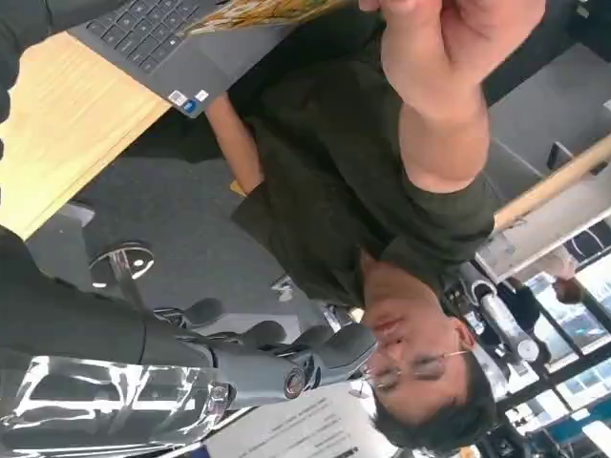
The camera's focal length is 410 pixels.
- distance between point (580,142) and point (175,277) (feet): 7.6
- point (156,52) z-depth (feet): 1.5
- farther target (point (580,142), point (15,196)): point (580,142)
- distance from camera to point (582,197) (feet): 7.7
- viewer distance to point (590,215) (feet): 7.6
